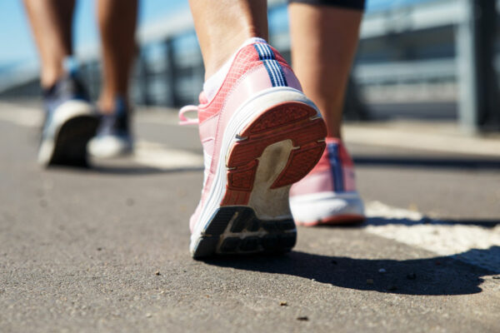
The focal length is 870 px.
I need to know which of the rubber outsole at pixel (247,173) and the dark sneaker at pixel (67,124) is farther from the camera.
dark sneaker

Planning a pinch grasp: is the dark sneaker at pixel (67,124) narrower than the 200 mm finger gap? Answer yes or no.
Yes.

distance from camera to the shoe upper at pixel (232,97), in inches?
32.4

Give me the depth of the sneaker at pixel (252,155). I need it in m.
0.803

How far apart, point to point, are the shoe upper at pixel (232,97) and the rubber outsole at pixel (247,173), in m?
0.073

